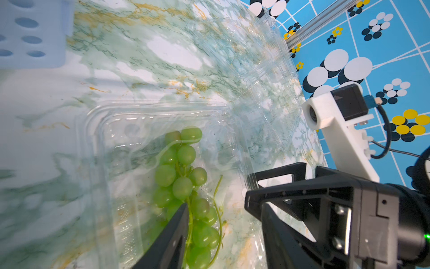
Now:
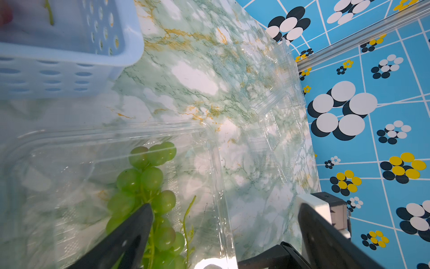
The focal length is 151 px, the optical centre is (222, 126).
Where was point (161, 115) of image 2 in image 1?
[140, 89]
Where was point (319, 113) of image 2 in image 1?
[315, 88]
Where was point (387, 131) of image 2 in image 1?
[386, 92]
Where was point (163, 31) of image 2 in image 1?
[133, 5]
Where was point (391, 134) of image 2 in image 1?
[391, 94]
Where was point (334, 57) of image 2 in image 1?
[322, 27]
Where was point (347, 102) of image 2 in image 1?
[342, 70]
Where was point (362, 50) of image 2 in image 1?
[350, 15]
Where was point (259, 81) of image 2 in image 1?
[246, 57]
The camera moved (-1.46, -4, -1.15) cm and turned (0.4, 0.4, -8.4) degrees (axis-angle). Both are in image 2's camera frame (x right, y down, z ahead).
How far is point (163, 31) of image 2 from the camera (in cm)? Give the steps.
In image 1: (133, 5)
Lens distortion: small, but non-square pixels can throw off triangulation
Depth by eye ≈ 21.5 cm
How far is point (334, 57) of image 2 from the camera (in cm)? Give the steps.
In image 1: (322, 27)
Lens distortion: small, but non-square pixels can throw off triangulation
Depth by eye ≈ 65.5 cm
